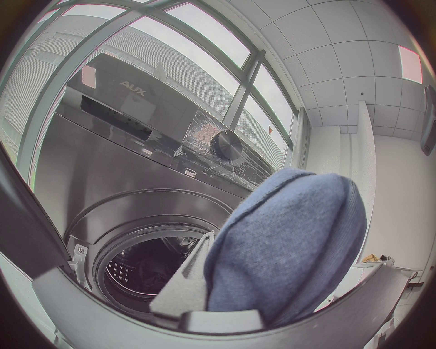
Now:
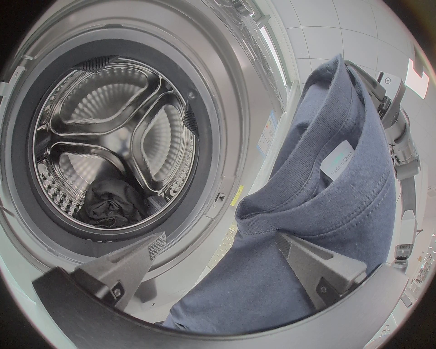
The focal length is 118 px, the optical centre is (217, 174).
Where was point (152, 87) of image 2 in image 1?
hidden
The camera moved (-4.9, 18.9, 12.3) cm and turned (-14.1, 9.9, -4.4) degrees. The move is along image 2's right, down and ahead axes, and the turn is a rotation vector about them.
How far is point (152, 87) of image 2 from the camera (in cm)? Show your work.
Match in image 1: hidden, so can't triangulate
Estimated depth ≈ 30.2 cm
